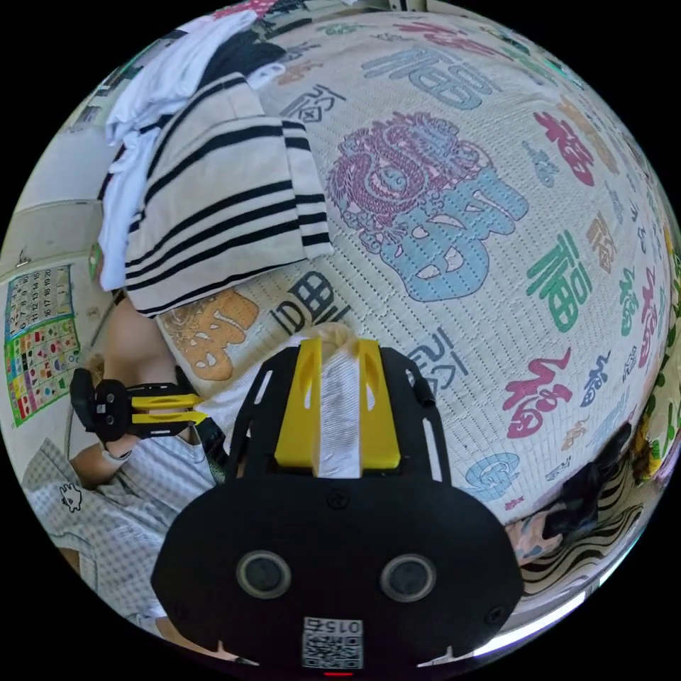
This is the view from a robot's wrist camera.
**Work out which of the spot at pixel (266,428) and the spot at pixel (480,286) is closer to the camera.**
spot at pixel (266,428)

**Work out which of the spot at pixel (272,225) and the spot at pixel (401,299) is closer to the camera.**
spot at pixel (272,225)

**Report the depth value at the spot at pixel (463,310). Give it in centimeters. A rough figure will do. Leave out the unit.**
14

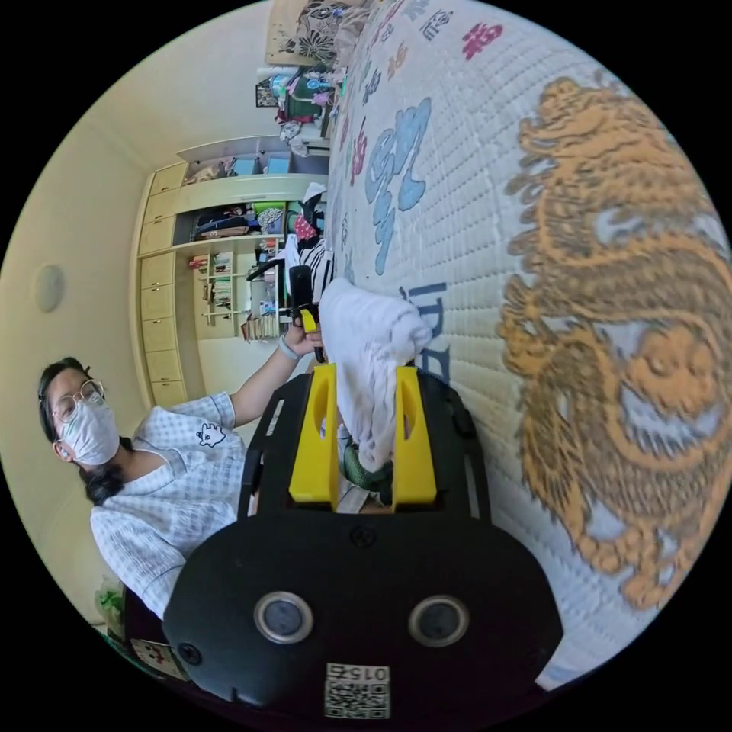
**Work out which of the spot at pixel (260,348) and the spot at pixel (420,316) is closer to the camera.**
spot at pixel (420,316)

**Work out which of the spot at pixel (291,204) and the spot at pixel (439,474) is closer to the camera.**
spot at pixel (439,474)

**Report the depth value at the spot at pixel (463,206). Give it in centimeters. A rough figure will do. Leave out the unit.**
8

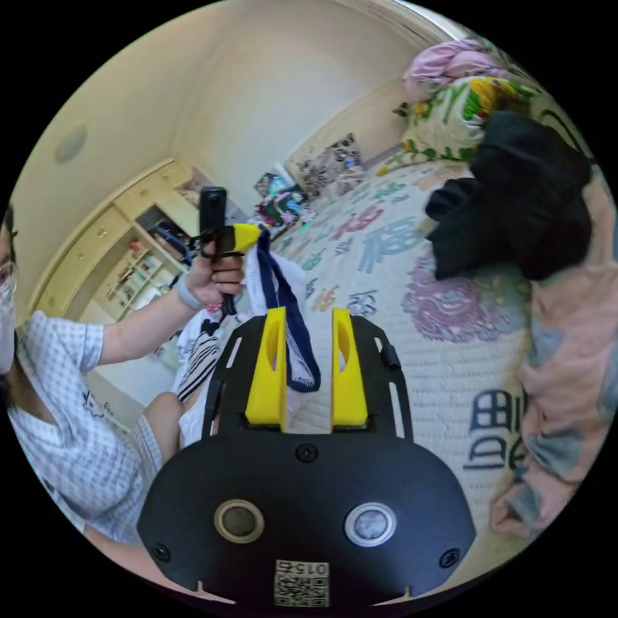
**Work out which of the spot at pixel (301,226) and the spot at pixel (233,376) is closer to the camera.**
spot at pixel (233,376)

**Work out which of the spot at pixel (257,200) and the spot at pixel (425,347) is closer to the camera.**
spot at pixel (425,347)

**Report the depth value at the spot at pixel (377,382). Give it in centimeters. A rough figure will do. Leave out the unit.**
7

